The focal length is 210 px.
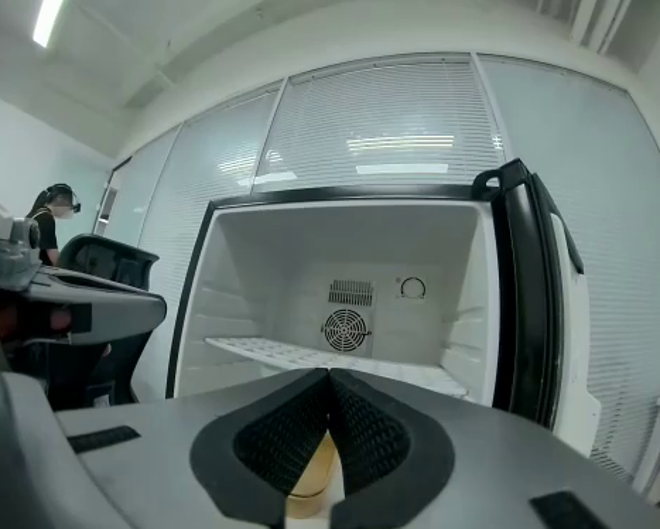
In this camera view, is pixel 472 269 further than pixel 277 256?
No

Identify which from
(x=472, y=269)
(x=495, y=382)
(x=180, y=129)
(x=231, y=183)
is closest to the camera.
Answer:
(x=495, y=382)

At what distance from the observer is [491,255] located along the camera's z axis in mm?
186

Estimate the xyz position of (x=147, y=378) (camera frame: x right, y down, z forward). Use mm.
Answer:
(-1122, 698, 982)

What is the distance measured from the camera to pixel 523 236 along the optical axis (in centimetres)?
15.2

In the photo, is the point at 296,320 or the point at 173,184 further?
the point at 173,184

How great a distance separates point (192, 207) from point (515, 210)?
1369mm

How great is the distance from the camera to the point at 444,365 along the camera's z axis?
0.935 feet

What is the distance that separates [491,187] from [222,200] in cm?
37.0

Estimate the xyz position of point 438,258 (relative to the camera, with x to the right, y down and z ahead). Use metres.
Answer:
(0.184, -0.011, 0.341)

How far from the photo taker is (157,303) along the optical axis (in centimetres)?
13.9

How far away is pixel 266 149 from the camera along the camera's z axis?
97.2 cm

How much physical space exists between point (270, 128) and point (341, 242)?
997mm

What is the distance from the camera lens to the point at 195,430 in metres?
0.048

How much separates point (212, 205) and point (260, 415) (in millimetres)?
345

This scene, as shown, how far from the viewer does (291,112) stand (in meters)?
0.982

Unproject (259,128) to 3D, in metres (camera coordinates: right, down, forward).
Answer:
(-0.386, -0.752, 1.035)

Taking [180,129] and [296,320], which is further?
[180,129]

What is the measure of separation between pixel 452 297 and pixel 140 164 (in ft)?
8.965

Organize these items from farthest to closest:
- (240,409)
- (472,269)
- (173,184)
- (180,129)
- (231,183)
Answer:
(180,129), (173,184), (231,183), (472,269), (240,409)

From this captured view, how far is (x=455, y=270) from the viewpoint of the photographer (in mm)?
279

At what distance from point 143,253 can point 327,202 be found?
638mm

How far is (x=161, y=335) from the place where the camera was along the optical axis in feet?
3.243
